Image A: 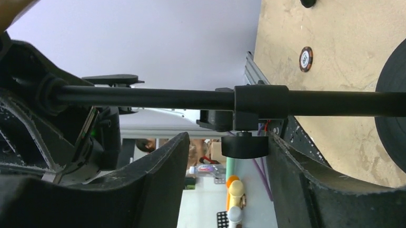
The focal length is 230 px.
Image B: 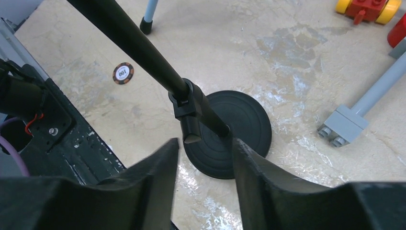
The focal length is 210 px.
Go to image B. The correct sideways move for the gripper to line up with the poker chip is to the left.
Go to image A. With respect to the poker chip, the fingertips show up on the left side of the frame.
